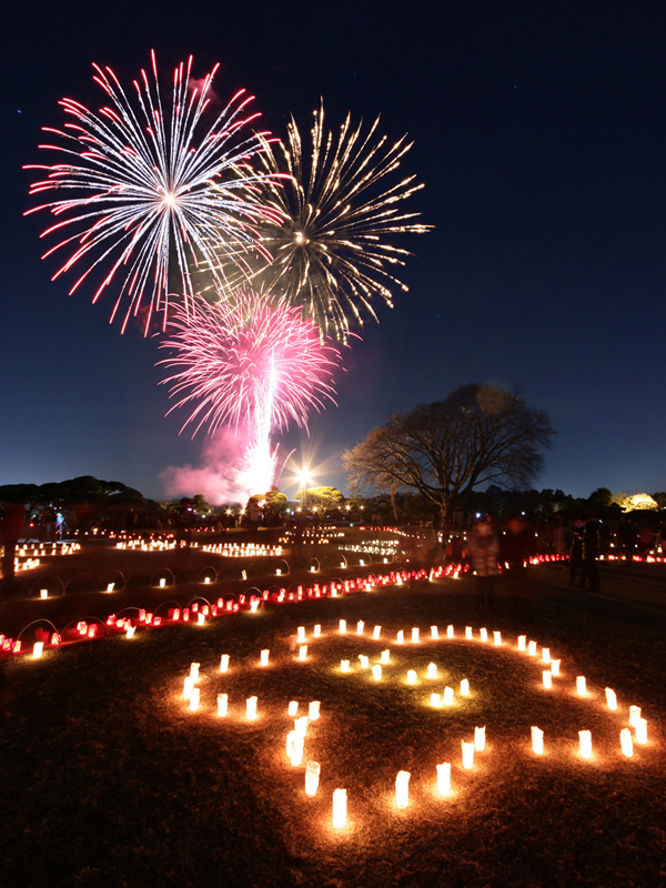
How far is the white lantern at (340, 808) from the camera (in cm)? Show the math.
Opposite edges: (339, 788), (339, 828)
True span ≈ 31.7 cm
Span in the image = 828 - 788 = 40 px
Focal length ≈ 520 px
Distance from the camera = focal length · true span / span in the image = 520 · 31.7 / 40 = 412.1 cm
